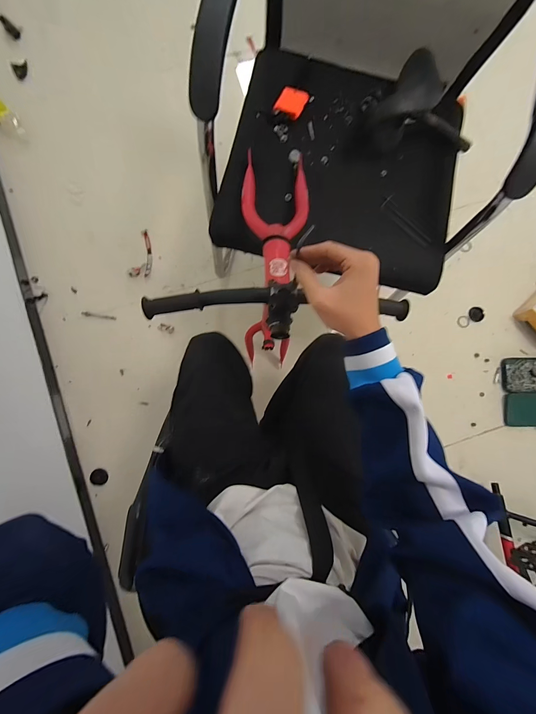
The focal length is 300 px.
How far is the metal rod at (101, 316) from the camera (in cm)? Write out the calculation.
Edges: (81, 313), (116, 319)
True span: about 12.2 cm
Span in the image = sqrt((116 - 81)^2 + (319 - 313)^2) = 36 px
Depth = focal length * true span / span in the image = 300 * 12.2 / 36 = 101.7 cm
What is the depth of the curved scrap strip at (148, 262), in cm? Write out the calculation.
Edges: (147, 230), (131, 277)
True span: about 17.4 cm
Span in the image = sqrt((147 - 131)^2 + (277 - 230)^2) = 50 px
Depth = focal length * true span / span in the image = 300 * 17.4 / 50 = 104.4 cm
